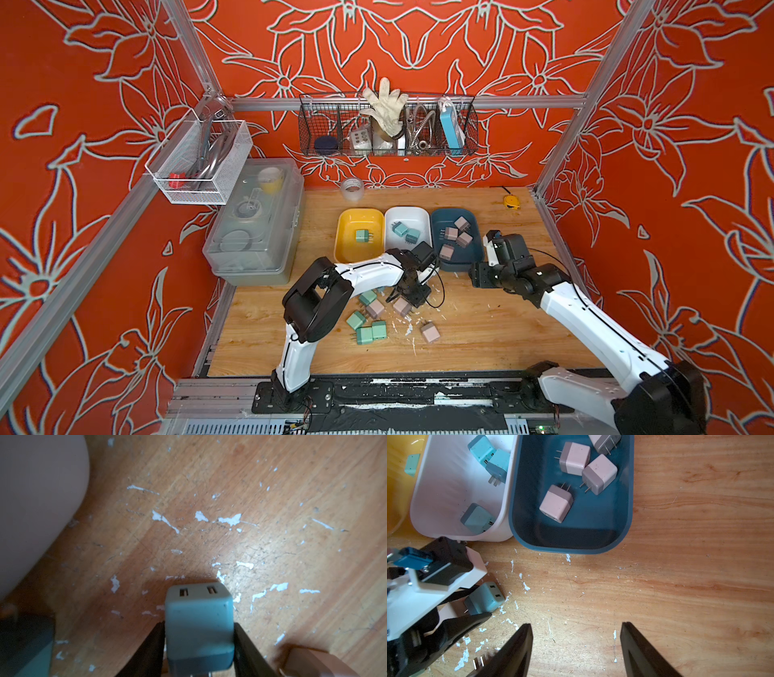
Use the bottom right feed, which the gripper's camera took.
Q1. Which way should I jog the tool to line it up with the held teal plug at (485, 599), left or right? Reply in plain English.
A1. For the held teal plug at (485, 599), it's left.

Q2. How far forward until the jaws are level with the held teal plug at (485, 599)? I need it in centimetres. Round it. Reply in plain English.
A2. Roughly 10cm ahead of the tips.

